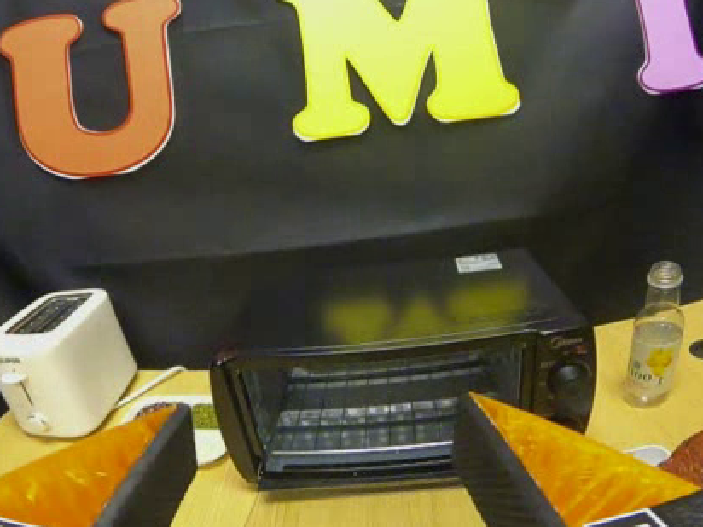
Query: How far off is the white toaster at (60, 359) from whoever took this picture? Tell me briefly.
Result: The distance between the lens and the white toaster at (60, 359) is 55.0 centimeters.
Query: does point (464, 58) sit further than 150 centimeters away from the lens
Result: Nope.
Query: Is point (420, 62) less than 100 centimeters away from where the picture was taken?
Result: Yep.
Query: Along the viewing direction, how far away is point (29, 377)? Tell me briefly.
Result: Point (29, 377) appears at a camera distance of 53.0 centimeters.
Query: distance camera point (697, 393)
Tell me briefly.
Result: Seen from the camera, point (697, 393) lies at a depth of 52.4 centimeters.
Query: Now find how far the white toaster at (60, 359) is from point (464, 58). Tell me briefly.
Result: The distance from point (464, 58) to the white toaster at (60, 359) is 68.8 centimeters.
